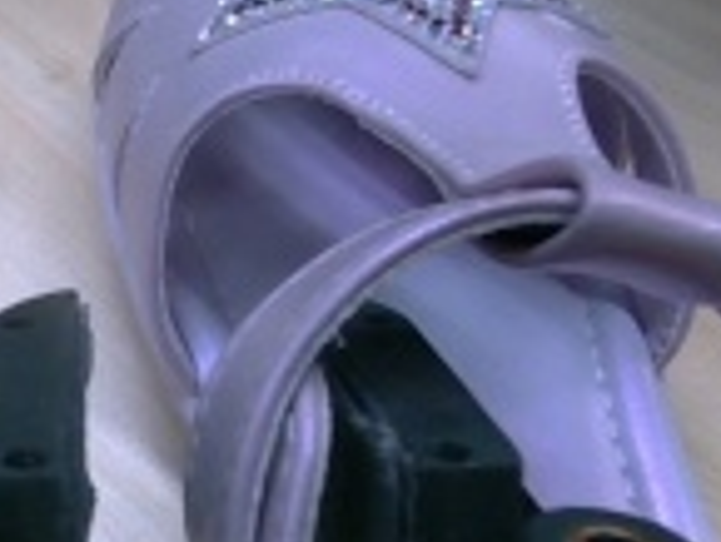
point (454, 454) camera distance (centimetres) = 7.9
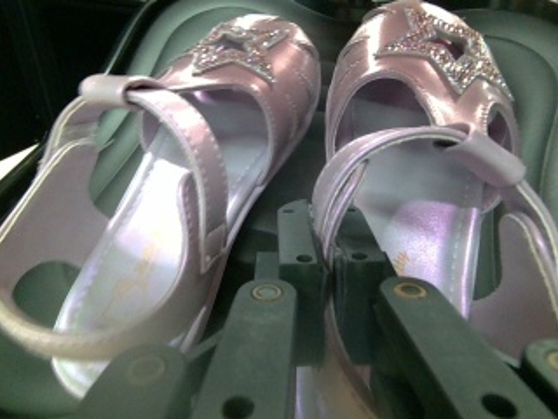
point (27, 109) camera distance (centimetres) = 130.2
